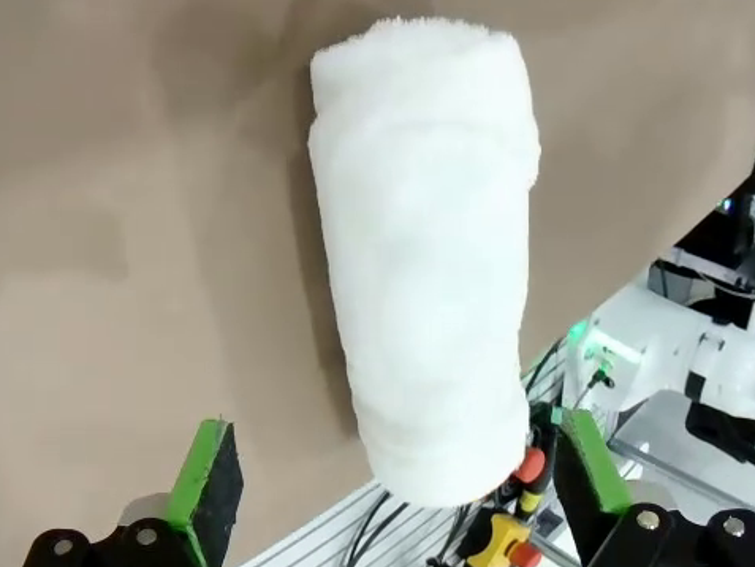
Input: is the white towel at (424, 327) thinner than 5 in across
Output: Yes.
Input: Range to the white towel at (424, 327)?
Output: 8.5 in or so.
